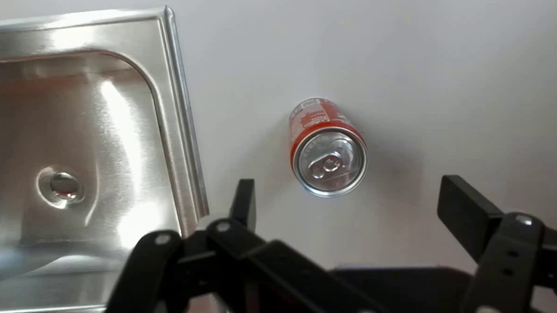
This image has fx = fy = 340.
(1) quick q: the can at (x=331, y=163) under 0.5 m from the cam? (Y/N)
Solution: Y
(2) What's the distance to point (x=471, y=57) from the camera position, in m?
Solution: Somewhere near 0.32 m.
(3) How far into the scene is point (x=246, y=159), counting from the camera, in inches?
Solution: Roughly 14 in.
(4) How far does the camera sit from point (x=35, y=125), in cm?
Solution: Around 35 cm.
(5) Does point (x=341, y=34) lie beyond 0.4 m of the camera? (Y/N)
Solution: N
